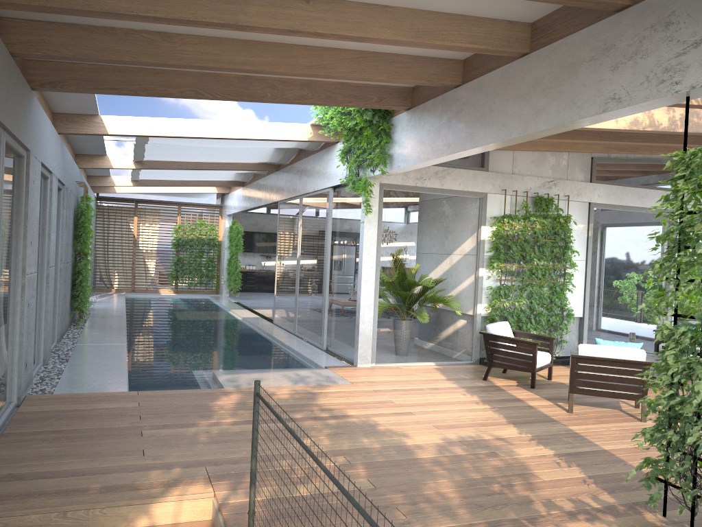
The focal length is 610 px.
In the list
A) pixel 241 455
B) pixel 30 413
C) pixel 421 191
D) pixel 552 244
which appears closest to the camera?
pixel 241 455

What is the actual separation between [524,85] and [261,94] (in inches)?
115

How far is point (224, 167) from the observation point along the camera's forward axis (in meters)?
13.4

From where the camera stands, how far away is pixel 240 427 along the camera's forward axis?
18.1 feet

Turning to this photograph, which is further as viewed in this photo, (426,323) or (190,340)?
(190,340)

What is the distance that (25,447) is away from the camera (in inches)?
186

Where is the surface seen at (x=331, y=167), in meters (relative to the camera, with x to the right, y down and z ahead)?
(-0.33, -1.61, 10.15)

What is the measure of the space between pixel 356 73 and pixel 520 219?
4.50m

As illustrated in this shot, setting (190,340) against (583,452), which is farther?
(190,340)

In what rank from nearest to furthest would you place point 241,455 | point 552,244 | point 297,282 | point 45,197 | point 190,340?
1. point 241,455
2. point 45,197
3. point 552,244
4. point 190,340
5. point 297,282

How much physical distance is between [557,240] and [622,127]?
8.55 feet

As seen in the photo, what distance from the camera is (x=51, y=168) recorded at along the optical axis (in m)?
7.66

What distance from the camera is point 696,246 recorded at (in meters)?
3.64

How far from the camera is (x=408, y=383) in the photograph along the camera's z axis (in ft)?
25.5

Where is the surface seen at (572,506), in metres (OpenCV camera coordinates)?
(1.48, 1.62, 4.06)

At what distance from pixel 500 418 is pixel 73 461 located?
398 centimetres

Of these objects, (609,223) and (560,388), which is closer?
(560,388)

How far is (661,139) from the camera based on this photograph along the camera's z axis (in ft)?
28.8

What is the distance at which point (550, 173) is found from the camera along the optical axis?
9.82 m

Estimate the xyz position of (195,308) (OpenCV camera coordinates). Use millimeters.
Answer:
(-4280, 1232, 16682)

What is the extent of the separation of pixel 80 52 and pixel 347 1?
226 cm

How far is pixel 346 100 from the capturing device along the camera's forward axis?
711cm

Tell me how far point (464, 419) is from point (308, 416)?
62.0 inches
